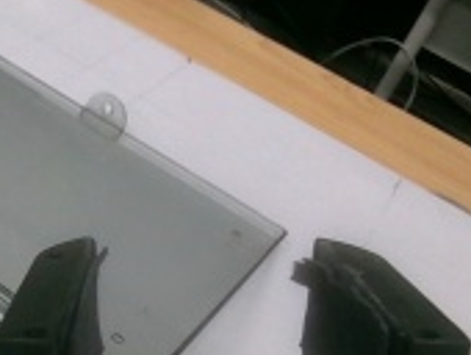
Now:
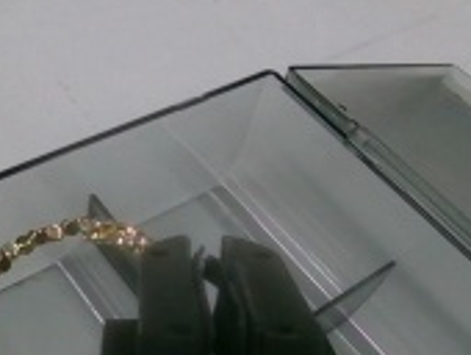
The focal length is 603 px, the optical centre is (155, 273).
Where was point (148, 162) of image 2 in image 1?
out of view
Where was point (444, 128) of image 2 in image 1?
out of view
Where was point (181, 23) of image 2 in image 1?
out of view
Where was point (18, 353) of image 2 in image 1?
out of view
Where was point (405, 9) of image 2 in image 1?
out of view
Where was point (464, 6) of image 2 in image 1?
out of view
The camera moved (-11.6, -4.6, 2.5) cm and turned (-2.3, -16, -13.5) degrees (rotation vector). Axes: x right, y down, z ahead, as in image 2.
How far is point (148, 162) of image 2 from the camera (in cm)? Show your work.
Match in image 1: out of view, so can't triangulate
Estimated depth ~ 16.4 cm
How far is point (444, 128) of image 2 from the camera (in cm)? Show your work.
Match in image 1: out of view, so can't triangulate
Estimated depth ~ 23.7 cm
